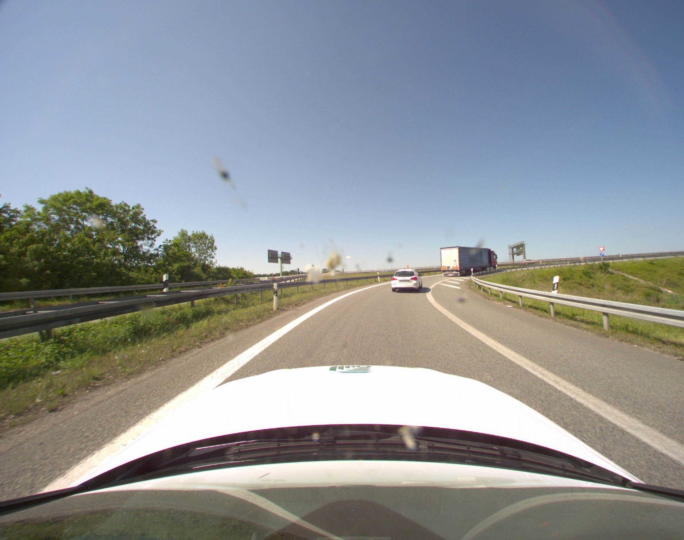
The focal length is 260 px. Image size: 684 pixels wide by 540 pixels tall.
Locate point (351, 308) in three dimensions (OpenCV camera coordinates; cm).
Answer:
(20, 157, 1030)

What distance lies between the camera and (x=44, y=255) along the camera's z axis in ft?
48.9

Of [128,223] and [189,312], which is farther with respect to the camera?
[128,223]

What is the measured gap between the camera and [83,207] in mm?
22034

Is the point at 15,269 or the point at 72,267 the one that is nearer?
the point at 15,269

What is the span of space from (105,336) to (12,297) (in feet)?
37.0

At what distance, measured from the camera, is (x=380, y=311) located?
373 inches

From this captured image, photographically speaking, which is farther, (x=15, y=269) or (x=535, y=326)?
(x=15, y=269)

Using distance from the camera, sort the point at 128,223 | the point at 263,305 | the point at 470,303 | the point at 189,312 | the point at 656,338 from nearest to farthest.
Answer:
the point at 656,338 < the point at 189,312 < the point at 263,305 < the point at 470,303 < the point at 128,223

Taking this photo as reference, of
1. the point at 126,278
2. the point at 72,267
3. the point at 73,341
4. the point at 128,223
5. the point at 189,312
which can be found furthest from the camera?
the point at 128,223

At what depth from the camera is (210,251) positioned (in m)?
34.5

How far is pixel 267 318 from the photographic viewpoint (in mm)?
8096

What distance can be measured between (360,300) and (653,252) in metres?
88.0

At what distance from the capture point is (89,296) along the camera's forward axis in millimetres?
15684

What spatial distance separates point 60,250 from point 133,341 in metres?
17.0

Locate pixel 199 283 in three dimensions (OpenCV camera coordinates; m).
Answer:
(-14.71, 1.50, 25.52)

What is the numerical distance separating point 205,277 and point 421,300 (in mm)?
25761

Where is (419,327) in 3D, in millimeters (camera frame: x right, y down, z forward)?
(1946, 1565, 6840)

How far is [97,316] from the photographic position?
5.16 meters

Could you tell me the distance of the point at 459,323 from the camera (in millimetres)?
7352

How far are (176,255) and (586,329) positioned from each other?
108ft

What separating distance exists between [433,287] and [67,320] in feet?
65.4

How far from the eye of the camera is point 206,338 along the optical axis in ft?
19.4
